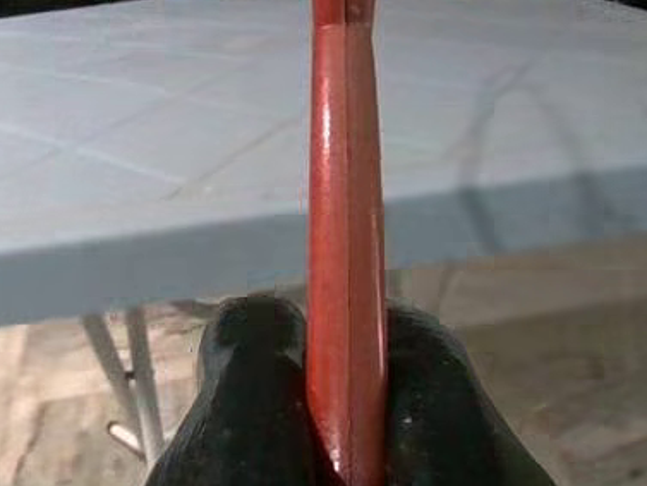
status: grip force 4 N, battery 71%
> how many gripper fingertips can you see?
There are two fingertips in view.
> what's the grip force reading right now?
4 N
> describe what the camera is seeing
A gripper with dark fingertips is holding a long red object upright in front of a light grey tabletop.
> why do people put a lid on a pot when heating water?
The lid keeps heat in so the water boils faster.
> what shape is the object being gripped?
It's long and narrow, like a bar.
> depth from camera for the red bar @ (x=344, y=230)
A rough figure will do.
8cm
